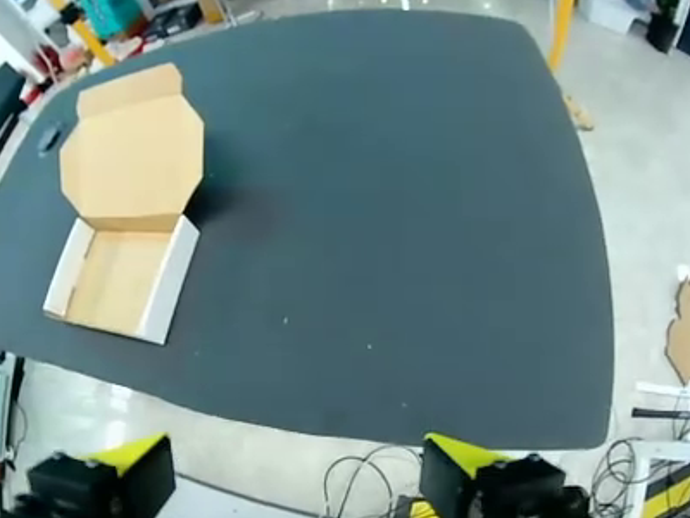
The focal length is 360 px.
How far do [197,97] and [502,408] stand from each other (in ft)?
2.00

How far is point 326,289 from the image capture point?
0.36 metres

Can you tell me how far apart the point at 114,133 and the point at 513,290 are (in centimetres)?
48.8

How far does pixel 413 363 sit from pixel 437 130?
0.28m

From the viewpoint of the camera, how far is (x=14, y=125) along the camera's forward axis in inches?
89.19

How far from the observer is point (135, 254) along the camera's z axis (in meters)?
0.41

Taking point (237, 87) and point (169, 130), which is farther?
point (237, 87)

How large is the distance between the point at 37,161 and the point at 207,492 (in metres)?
1.02

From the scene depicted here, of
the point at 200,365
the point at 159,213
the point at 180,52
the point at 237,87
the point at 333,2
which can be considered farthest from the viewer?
the point at 333,2

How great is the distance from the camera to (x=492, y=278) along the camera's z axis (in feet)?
1.12

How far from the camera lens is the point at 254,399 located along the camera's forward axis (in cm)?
32.1

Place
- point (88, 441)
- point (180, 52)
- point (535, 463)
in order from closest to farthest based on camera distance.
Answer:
1. point (535, 463)
2. point (180, 52)
3. point (88, 441)

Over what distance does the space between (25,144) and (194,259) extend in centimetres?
76.5

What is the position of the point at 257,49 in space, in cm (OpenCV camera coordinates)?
(-14.1, -38.5, 56.4)

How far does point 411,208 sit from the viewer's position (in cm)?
38.5

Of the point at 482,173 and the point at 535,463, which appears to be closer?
the point at 535,463

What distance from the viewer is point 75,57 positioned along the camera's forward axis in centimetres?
211.3

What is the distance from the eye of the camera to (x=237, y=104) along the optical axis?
1.640ft

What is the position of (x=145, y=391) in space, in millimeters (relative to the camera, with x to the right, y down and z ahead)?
(-219, 144, 337)

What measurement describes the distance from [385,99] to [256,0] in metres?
2.58

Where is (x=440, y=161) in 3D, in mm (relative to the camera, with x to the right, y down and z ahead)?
(114, -115, 406)

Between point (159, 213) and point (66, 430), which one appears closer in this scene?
point (159, 213)

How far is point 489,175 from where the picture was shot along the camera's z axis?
39.2cm
